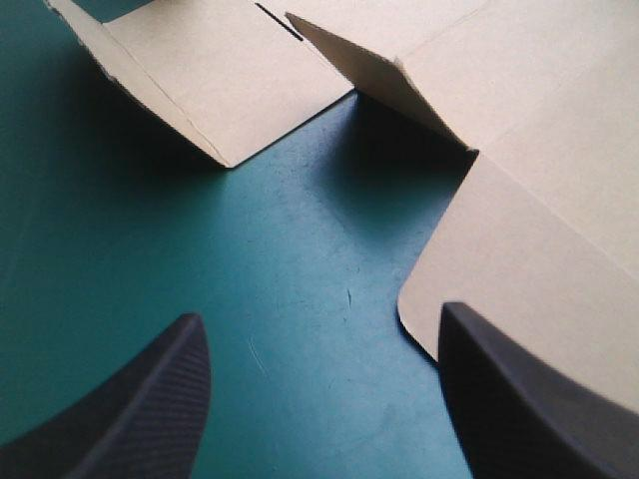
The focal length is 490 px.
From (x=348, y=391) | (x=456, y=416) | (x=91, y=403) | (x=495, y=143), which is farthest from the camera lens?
(x=495, y=143)

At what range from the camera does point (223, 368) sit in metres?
0.235

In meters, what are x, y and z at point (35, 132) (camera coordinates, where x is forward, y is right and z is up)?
(0.322, -0.181, 0.053)

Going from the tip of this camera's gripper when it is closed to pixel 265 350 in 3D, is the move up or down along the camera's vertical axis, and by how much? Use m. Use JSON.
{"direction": "down", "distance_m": 0.034}

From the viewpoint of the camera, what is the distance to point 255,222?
276mm

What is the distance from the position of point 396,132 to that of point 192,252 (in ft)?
0.466

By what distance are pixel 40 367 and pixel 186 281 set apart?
7.8 centimetres

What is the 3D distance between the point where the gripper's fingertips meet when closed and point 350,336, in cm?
12.3

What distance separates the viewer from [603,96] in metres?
0.309

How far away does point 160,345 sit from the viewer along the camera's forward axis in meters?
0.099

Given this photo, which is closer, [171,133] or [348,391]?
[348,391]

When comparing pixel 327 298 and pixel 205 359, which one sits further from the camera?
pixel 327 298

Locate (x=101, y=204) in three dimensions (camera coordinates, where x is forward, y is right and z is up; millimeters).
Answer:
(289, -125, 6)

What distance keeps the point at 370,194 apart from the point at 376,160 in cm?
2.5

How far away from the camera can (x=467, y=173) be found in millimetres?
285

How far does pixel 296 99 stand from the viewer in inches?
12.75

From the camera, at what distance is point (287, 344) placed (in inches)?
9.39

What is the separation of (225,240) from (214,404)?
85 millimetres

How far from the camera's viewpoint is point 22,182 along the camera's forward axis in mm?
302

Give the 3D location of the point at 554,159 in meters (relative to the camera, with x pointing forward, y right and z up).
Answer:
(0.285, 0.137, 0.032)

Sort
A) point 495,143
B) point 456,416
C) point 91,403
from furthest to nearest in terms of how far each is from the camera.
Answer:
point 495,143 > point 456,416 > point 91,403

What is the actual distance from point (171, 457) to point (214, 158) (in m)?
0.218

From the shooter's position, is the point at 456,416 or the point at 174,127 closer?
the point at 456,416

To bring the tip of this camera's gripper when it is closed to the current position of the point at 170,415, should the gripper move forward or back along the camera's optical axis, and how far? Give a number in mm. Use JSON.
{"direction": "back", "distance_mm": 26}

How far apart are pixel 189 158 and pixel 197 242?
61mm

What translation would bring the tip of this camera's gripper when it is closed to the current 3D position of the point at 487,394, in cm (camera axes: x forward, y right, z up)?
(-3.1, 2.9, -0.1)

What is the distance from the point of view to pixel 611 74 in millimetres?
318
